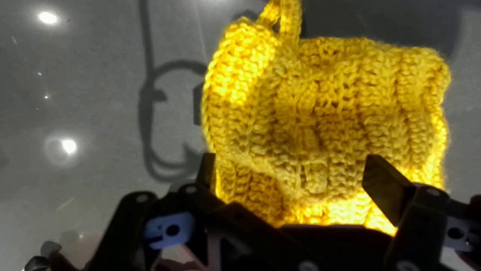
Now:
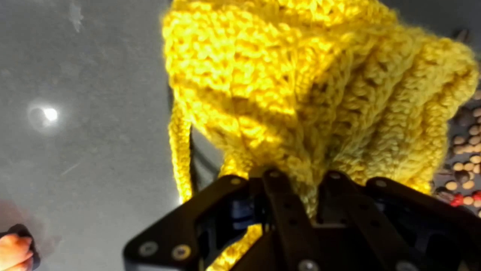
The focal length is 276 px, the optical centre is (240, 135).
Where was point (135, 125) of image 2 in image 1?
hidden
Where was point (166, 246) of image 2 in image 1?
on the gripper
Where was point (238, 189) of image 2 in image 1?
on the gripper
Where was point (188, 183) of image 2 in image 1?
hidden
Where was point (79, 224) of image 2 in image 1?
hidden
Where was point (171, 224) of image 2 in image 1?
on the gripper
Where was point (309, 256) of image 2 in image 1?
on the gripper
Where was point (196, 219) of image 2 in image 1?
on the gripper
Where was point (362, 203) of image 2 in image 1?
on the gripper
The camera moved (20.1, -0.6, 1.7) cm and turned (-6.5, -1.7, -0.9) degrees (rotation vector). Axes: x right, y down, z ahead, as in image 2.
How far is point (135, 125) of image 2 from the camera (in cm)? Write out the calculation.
In image 1: hidden, so can't triangulate
Estimated depth: about 19.2 cm
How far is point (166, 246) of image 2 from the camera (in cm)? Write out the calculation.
In image 1: it moves with the camera, so can't triangulate
Estimated depth: about 8.4 cm
